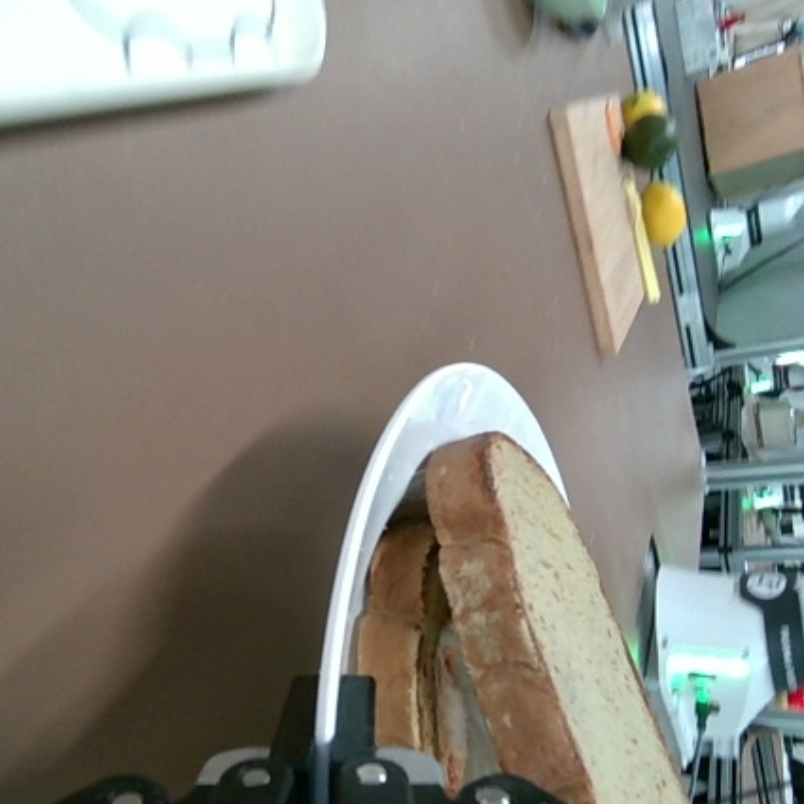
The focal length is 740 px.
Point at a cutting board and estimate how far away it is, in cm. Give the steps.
Position in the image: (591, 169)
Edge pixels: (582, 101), (618, 352)
Span in the image = sqrt((618 - 582)**2 + (352 - 101)**2) = 254 px
Physical span ~ 25.4 cm
Depth = focal length * physical span / span in the image = 740 * 25.4 / 254 = 74.0 cm
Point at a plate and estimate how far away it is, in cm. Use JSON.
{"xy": [466, 400], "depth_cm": 22.2}
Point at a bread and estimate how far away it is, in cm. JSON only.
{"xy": [557, 683], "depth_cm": 16.0}
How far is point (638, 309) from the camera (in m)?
0.959
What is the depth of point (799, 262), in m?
2.313
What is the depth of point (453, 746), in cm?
17.1
